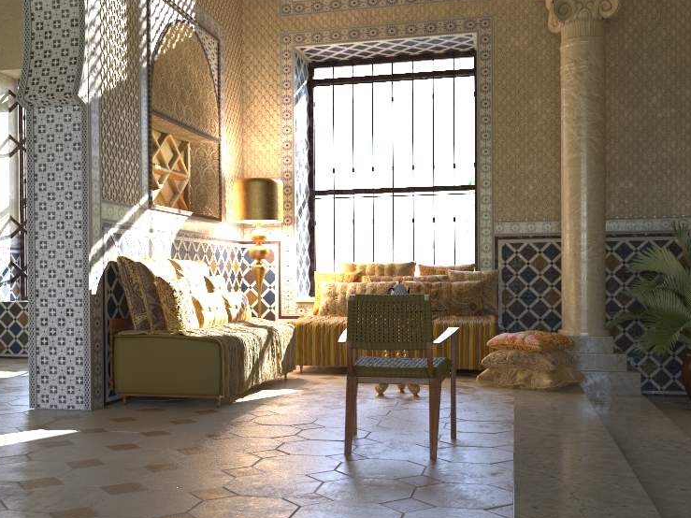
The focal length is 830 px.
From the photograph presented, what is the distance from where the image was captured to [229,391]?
27.8 ft

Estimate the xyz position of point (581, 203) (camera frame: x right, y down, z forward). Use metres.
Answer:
(3.14, -0.74, 11.29)

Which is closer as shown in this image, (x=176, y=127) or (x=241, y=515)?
(x=241, y=515)

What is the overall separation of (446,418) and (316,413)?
127 cm

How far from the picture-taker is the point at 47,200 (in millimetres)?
8377

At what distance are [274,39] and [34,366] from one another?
22.8 feet

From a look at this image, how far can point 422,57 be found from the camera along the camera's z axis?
1365cm

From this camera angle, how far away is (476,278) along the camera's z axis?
11985mm

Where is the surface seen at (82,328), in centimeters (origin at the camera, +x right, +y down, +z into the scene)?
(-267, 71, 826)

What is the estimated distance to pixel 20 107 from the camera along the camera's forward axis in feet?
48.3

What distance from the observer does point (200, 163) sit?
1185cm

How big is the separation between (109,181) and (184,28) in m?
3.07

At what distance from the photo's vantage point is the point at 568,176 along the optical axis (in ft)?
37.4

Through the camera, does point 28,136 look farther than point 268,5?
No

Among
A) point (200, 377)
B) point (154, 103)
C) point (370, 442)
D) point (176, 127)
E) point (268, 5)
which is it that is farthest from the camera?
point (268, 5)

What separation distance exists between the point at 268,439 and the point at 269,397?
8.10 ft

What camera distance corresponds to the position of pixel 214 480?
5372 mm

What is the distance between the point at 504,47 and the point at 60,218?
7188 mm

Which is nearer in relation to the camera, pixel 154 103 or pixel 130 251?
pixel 130 251

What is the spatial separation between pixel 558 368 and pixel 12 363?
857cm

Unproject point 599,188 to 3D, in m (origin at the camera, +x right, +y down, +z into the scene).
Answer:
(3.40, -0.94, 11.32)

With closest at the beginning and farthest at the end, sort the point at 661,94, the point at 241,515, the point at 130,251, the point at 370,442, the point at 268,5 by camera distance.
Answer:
the point at 241,515 < the point at 370,442 < the point at 130,251 < the point at 661,94 < the point at 268,5

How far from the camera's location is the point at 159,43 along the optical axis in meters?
10.1
